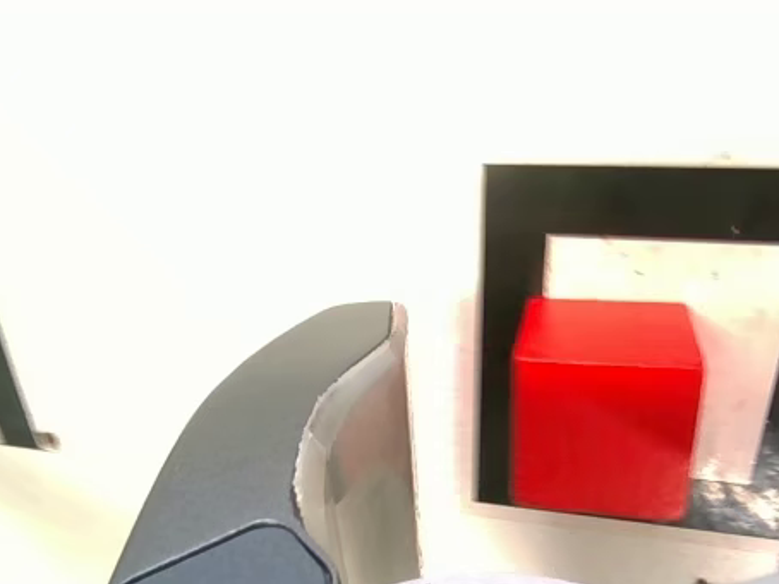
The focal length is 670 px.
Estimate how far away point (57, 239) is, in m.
0.214
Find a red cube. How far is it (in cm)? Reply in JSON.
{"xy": [604, 371], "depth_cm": 14.6}
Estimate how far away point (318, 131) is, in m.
0.178
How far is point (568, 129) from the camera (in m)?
0.163
